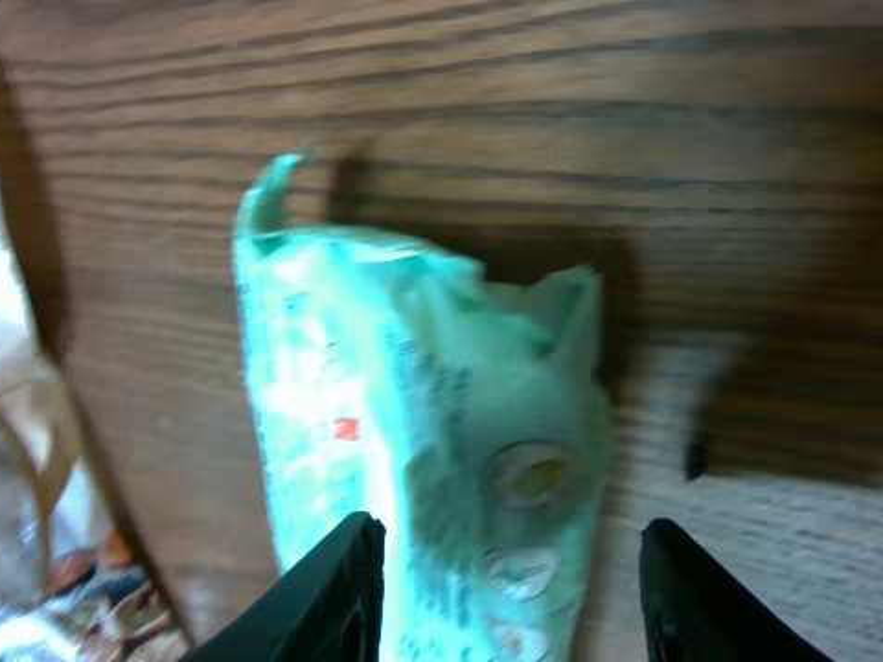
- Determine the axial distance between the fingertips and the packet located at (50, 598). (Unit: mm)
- About 62 millimetres along the axis.
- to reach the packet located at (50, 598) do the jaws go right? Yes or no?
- No.
